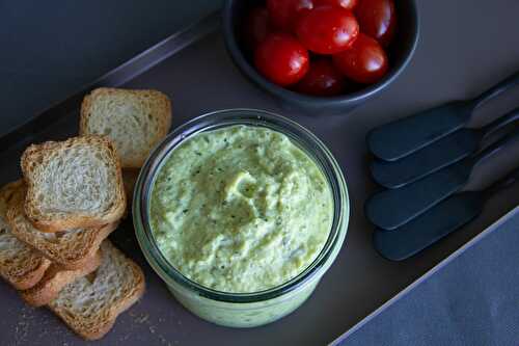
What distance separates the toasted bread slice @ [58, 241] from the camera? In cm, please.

43.1 cm

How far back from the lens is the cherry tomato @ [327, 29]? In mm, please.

439 mm

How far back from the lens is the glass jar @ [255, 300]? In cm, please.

39.4 cm

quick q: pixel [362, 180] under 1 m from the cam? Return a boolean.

true

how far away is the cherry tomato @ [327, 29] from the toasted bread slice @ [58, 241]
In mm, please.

153 mm

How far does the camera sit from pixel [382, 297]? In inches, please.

17.7 in

